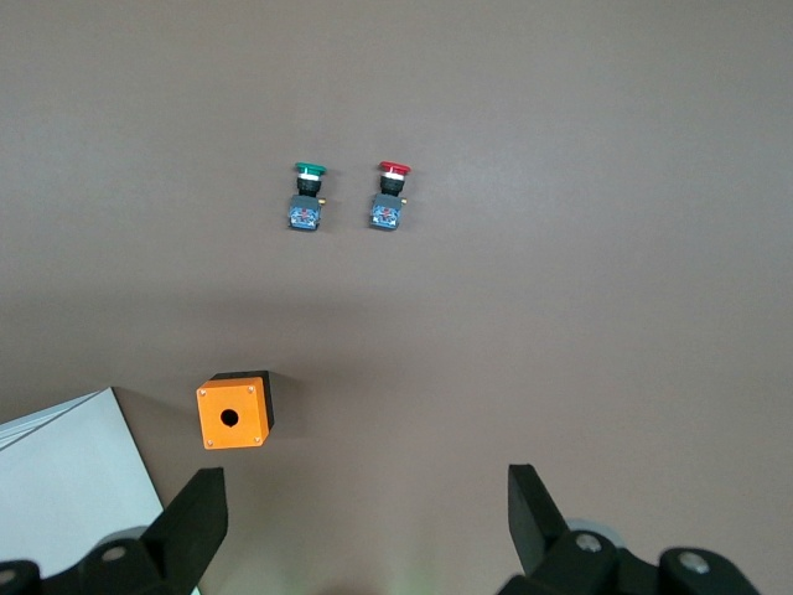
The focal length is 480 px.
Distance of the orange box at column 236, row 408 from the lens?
0.577 metres
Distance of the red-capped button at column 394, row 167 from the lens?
0.575 metres
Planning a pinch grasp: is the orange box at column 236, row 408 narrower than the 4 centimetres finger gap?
No
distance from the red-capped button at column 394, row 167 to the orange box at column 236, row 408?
0.347 metres
